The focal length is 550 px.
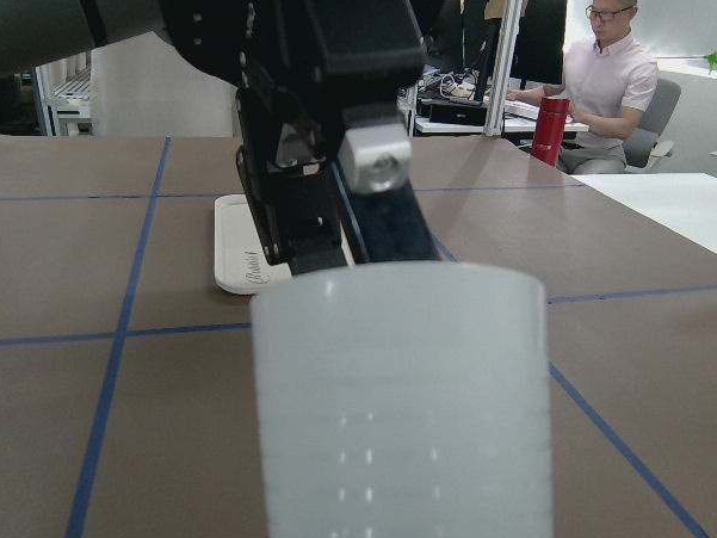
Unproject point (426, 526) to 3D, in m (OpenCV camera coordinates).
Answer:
(0.013, 0.050, 0.107)

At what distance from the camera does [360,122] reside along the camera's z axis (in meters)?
0.17

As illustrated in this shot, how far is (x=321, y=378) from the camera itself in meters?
0.11

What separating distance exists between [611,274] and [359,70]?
0.65 m

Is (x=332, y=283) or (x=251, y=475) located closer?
(x=332, y=283)

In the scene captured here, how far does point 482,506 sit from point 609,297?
0.61 meters

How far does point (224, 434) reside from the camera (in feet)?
1.39

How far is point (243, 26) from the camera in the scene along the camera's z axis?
222 mm

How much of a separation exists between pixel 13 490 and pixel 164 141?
936 millimetres

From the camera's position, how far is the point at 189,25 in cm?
22.2

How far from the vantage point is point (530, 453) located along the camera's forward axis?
0.12 m

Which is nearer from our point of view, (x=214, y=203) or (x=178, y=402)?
(x=178, y=402)

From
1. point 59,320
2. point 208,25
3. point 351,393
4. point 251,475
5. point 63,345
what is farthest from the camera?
point 59,320

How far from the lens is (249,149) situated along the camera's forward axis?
0.877ft

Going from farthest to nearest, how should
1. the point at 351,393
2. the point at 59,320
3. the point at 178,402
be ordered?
the point at 59,320
the point at 178,402
the point at 351,393

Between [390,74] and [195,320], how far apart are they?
1.468ft

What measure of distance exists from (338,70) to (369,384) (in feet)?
0.32

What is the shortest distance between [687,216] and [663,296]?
71.6cm

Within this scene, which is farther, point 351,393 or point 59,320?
point 59,320

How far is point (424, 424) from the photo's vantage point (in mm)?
107

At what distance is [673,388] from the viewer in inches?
20.02

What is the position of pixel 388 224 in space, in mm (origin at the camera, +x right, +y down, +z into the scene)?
(9, -14, 169)

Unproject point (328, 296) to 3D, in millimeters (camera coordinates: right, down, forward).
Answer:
(-6, 6, 114)
